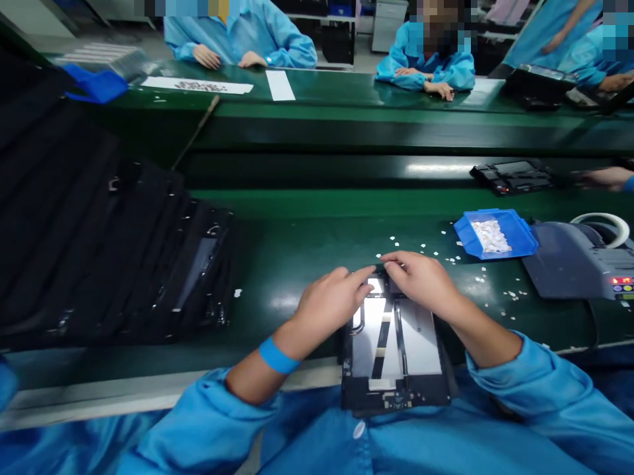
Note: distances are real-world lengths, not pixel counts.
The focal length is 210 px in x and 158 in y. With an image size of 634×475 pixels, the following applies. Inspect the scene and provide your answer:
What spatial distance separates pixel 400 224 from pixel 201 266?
14.70 inches

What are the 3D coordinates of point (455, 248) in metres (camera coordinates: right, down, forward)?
(0.307, 0.034, 0.412)

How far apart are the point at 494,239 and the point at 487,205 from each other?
14.7cm

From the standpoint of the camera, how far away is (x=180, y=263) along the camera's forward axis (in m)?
0.324

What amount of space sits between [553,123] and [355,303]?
138.3cm

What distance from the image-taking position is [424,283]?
0.261 m

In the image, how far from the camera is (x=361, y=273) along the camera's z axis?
13.08 inches

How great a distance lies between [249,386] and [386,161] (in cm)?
69.1

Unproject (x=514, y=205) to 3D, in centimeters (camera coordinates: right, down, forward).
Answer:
(54.0, -11.9, 47.0)

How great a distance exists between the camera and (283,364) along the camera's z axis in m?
0.261

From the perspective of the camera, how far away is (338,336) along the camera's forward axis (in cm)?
33.9

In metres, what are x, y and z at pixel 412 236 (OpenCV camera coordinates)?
(0.214, -0.004, 0.440)

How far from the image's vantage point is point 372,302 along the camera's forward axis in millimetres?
344

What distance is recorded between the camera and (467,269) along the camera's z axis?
0.385m

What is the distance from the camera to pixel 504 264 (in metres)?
0.382

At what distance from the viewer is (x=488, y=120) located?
0.839 metres
